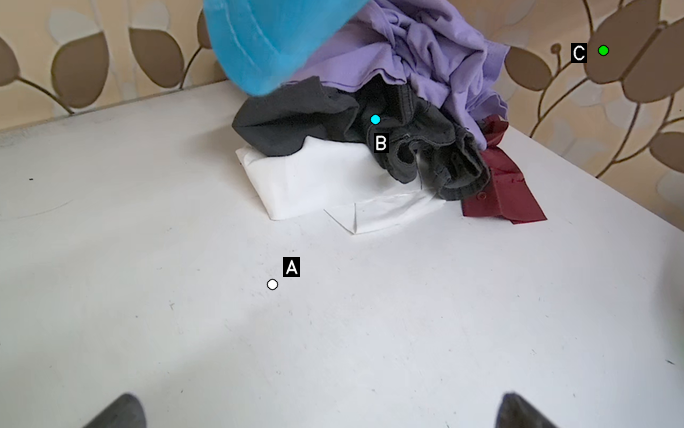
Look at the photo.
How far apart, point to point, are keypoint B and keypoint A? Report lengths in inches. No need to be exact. Around 9 in.
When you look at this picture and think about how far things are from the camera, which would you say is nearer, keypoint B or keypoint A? Keypoint A.
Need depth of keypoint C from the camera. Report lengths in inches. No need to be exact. Around 25 in.
